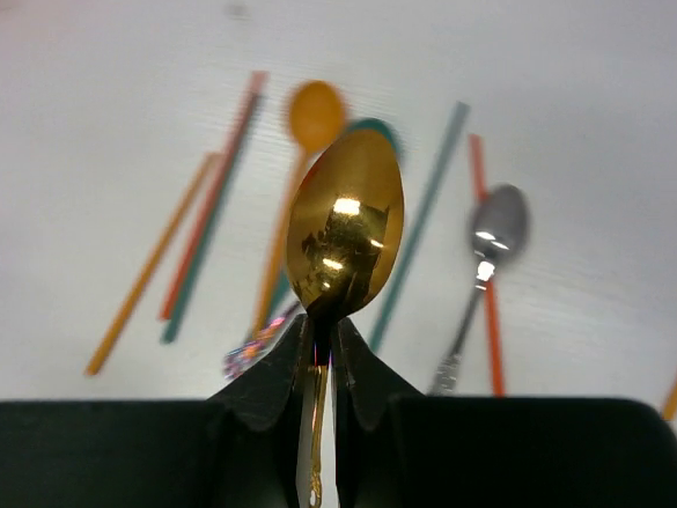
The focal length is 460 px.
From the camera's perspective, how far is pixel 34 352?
13.79 inches

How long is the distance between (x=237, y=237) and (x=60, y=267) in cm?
15.0

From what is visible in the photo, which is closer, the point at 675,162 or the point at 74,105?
the point at 675,162

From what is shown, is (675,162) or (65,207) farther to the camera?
(65,207)

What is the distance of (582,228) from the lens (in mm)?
290

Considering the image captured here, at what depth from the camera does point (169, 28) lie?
346 mm

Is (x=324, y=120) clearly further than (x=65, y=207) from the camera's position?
No

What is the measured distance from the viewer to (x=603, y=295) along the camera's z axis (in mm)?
286

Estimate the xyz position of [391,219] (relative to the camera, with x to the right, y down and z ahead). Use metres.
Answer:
(0.015, -0.010, 0.128)

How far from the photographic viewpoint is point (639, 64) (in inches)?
11.43

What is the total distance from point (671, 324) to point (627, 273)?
39mm

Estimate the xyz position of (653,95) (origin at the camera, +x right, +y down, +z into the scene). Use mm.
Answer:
(195, -98, 288)

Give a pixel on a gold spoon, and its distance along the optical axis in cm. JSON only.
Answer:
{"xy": [344, 236], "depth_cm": 12.6}

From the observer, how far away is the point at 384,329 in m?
0.307

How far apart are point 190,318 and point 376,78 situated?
0.217 m

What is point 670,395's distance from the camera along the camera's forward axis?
10.91 inches

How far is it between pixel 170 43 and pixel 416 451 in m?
0.380

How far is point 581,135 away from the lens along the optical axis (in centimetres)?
29.4
